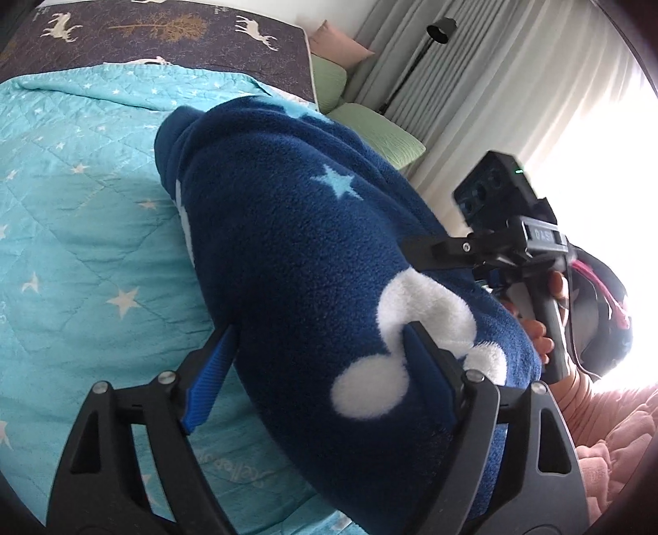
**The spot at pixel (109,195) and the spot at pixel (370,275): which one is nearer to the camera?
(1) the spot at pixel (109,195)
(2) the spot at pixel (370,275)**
2

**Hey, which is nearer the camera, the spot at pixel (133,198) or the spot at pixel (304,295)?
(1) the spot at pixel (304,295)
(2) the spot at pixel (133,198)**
1

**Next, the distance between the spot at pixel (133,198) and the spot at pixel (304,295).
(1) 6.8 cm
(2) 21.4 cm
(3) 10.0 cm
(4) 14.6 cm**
2

